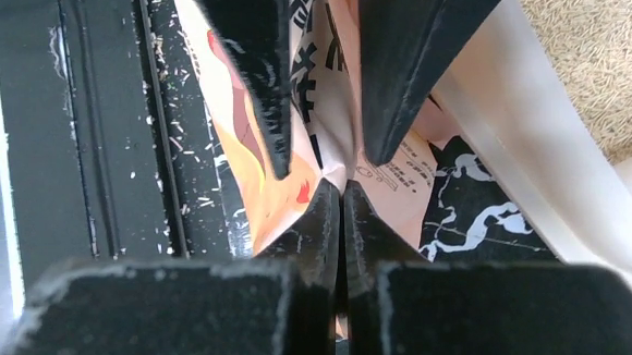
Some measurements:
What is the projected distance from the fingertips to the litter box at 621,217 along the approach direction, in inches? 0.5 inches
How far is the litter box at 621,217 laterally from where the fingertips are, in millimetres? Right by 124 millimetres
